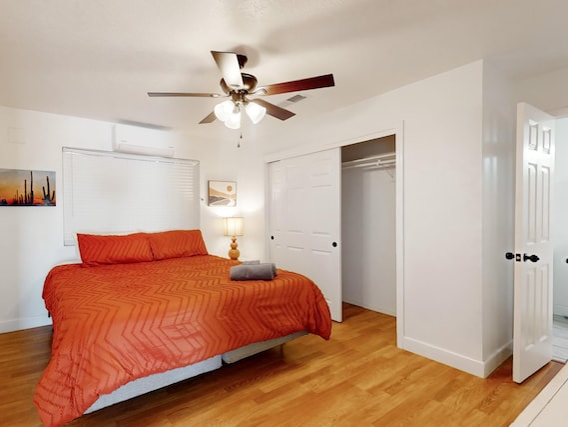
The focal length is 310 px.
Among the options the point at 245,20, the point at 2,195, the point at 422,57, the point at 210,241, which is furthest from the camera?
the point at 210,241

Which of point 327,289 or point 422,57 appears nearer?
point 422,57

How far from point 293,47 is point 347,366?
241cm

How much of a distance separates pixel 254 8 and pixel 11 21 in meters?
1.42

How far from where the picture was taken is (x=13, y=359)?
2.53 meters

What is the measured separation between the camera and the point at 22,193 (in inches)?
126

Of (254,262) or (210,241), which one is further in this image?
(210,241)

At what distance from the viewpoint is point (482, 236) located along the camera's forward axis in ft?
7.86

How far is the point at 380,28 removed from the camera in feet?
6.43

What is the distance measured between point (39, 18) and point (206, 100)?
146 centimetres

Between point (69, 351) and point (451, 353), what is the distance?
2.64m

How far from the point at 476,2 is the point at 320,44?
883 millimetres

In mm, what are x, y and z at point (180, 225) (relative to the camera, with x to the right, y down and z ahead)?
(-1449, 166, 4287)

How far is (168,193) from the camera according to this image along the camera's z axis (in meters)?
4.20

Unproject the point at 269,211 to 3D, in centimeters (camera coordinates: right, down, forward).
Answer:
(-22, -3, 439)

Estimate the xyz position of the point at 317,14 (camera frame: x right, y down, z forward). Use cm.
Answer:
(19, -114, 180)

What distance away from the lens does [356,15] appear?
5.97 feet

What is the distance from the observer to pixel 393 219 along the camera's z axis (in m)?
3.76

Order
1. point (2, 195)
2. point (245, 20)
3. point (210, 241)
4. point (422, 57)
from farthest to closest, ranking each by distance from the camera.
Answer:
point (210, 241) → point (2, 195) → point (422, 57) → point (245, 20)

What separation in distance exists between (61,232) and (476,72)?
427 cm

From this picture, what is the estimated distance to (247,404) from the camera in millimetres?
1994

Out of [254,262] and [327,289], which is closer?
[254,262]

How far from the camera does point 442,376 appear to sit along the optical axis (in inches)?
93.5
